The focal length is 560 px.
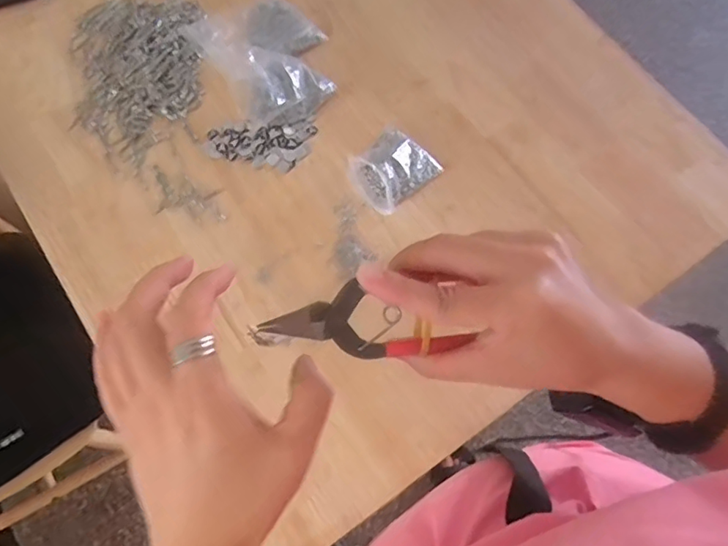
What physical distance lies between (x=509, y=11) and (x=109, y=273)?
2.206 feet

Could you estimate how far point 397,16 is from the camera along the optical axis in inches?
32.55

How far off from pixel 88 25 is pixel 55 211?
285 mm

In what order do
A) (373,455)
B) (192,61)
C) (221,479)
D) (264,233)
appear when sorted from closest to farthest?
(221,479) → (373,455) → (264,233) → (192,61)

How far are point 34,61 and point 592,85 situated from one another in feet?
2.482

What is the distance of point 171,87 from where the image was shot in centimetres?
73.5

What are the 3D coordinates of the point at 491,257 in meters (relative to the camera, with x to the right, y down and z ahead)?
(0.061, -0.007, 0.271)

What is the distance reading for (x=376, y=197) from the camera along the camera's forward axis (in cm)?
67.4

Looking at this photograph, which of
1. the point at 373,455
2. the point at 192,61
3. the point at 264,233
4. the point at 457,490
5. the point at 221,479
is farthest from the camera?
the point at 192,61

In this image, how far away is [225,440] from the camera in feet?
0.813

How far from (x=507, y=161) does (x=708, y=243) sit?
258 mm

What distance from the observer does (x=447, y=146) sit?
0.729 metres

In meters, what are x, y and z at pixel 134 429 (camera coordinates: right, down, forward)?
(-0.109, 0.075, 0.267)

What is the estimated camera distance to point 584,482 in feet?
1.359

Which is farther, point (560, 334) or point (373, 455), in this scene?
point (373, 455)

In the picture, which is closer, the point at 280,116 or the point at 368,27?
the point at 280,116

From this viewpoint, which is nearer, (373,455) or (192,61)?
(373,455)

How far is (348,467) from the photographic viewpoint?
564 mm

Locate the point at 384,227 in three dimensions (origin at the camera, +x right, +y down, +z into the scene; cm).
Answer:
(2.5, -5.5, 68.2)

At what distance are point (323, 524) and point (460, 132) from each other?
492 mm

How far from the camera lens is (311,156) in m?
0.712

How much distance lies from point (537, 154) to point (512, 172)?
0.152ft

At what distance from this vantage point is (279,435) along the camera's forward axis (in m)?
0.256
